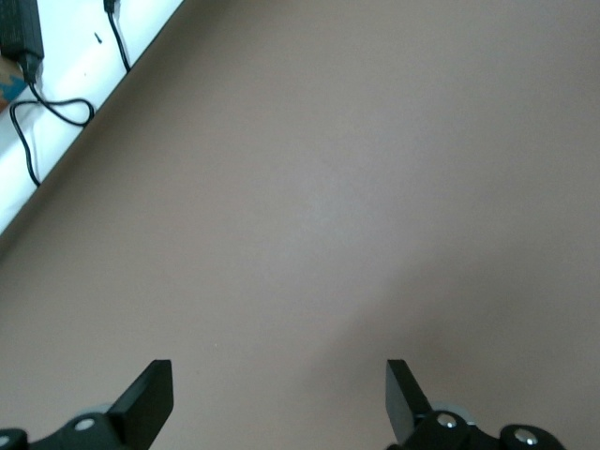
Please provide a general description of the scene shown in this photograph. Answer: The view is dominated by a plain, greyish-beige surface that is largely empty. Two black gripper fingers with metallic fasteners enter from the bottom edge. In the upper left corner, black cables and a dark rectangular object lie on a bright white area beyond a diagonal edge.
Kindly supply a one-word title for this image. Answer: Gripper
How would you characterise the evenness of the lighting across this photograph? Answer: The lighting is uneven, with a very bright upper left corner and a soft shadow towards the lower right.
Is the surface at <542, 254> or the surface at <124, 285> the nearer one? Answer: the surface at <542, 254>
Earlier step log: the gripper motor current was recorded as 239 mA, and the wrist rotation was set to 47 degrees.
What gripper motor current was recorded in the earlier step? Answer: The recorded gripper motor current was 239 mA.
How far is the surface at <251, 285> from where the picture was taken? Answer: around 46.3 cm
